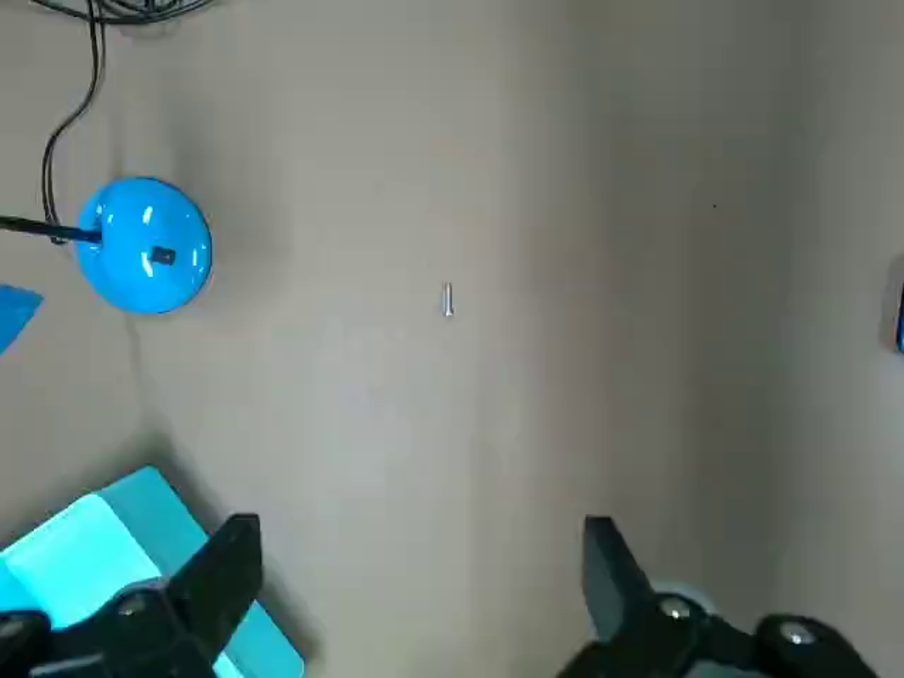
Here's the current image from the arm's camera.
Q: If we only count the gripper's forward direction, how far is the long screw at pixel [448, 300] from the fingertips?
A: 438 mm
Q: Verify: TCP axis passes within 30 mm of the long screw at pixel [448, 300]. Return a boolean.
A: false
